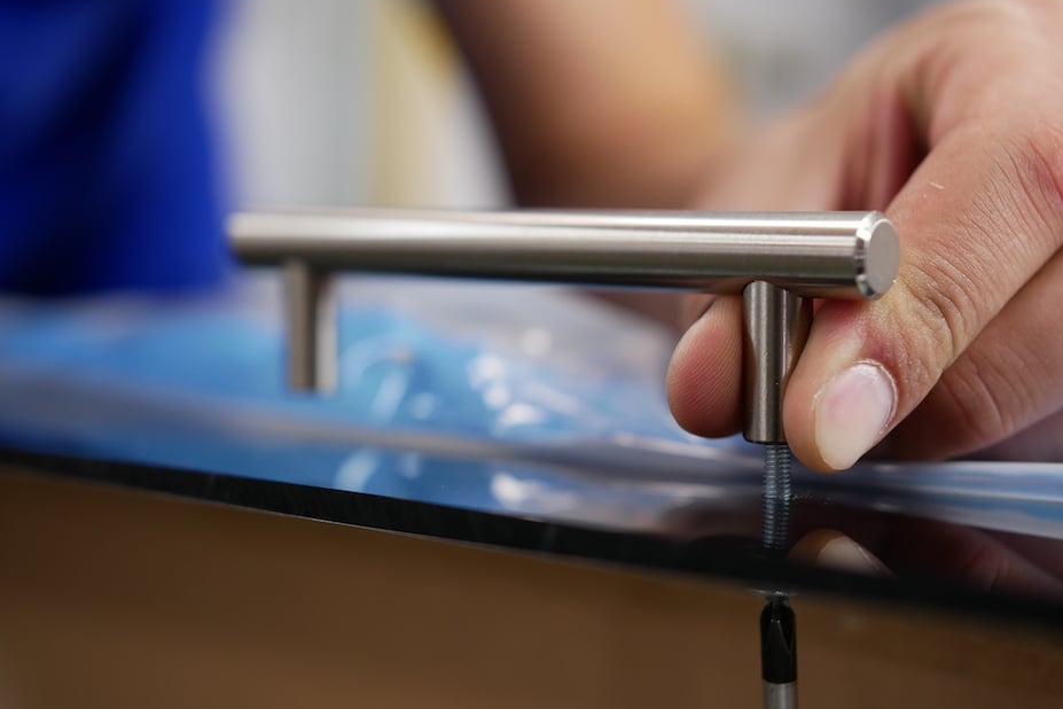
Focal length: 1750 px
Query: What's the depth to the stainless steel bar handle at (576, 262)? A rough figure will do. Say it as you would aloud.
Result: Eleven inches.
